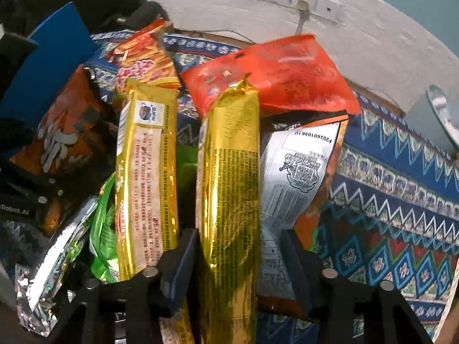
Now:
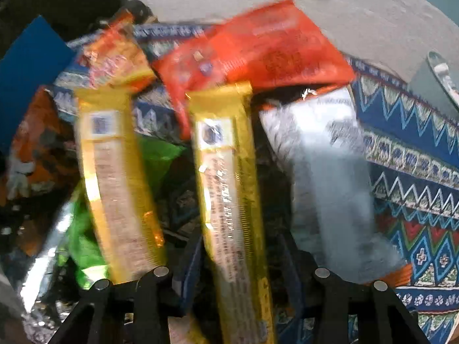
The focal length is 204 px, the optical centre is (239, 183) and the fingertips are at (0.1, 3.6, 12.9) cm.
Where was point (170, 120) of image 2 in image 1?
[191, 128]
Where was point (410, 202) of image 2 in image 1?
[396, 222]
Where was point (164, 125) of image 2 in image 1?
[185, 132]
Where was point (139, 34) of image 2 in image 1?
[166, 41]
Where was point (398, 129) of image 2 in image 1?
[391, 158]
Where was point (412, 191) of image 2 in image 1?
[399, 213]
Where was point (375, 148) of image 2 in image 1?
[369, 172]
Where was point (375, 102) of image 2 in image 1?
[373, 133]
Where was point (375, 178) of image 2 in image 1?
[366, 199]
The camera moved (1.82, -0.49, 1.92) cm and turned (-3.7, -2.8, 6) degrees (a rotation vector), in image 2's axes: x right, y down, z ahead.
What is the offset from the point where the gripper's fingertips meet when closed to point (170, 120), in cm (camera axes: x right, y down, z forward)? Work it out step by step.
Match in image 1: (191, 128)
Lens distortion: too large to triangulate
Depth ≈ 16.9 cm
Right of the camera ≈ -6.2 cm
Down from the camera ≈ -5.7 cm
Offset = (right, down, depth) − fingertips = (-6.2, -5.7, 16.9) − (0.1, 3.6, 12.9) = (-6.3, -9.3, 4.0) cm
Is that point where the fingertips would close? no
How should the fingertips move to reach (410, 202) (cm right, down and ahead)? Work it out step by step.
Match in image 1: (396, 222)
Lens distortion: too large to triangulate
Depth ≈ 13.4 cm
Right of the camera ≈ 15.4 cm
Down from the camera ≈ 1.7 cm
Offset = (right, down, depth) − fingertips = (15.4, 1.7, 13.4) − (0.1, 3.6, 12.9) = (15.3, -1.9, 0.5) cm
Is that point where the fingertips would close? no
